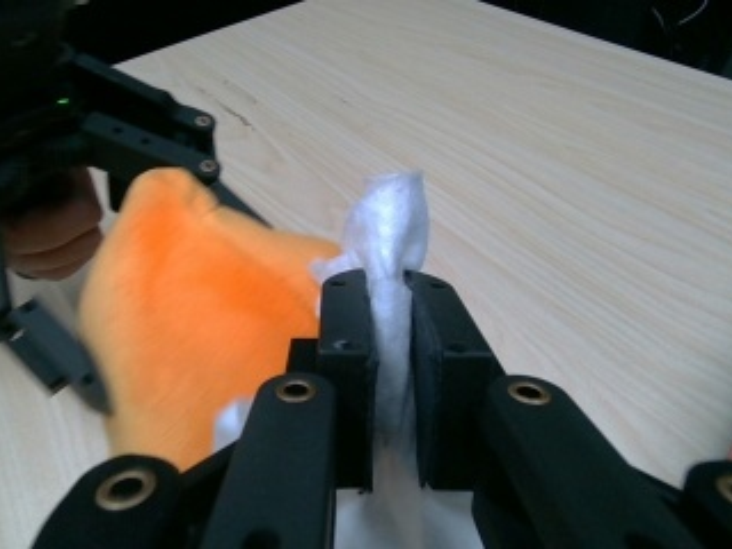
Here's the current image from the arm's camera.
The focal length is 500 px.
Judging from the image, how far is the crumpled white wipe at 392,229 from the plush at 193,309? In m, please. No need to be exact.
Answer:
0.05
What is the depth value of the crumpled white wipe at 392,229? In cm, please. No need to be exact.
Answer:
11
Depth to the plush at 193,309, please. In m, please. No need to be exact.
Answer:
0.11
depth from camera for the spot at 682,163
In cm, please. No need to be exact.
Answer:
35
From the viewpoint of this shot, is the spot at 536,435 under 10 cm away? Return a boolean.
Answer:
True
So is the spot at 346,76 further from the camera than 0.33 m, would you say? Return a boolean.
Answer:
True
